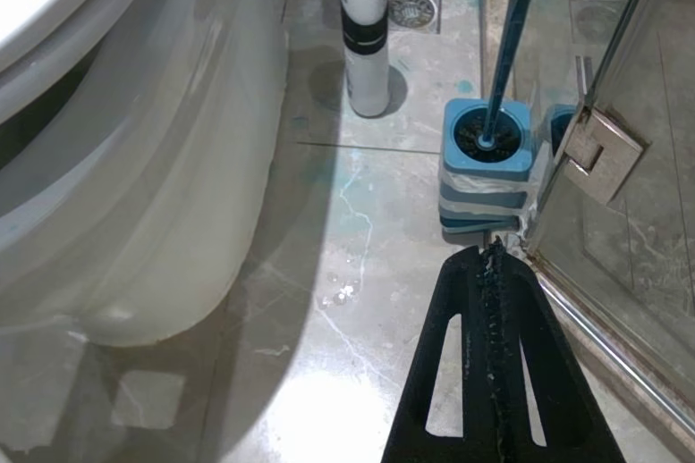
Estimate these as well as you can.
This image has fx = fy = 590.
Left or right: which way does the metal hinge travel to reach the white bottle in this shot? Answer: Left.
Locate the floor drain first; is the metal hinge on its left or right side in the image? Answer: Right.
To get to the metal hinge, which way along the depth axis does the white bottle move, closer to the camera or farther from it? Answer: Closer.
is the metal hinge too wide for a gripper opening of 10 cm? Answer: No.
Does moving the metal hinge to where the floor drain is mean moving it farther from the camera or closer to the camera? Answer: Farther.
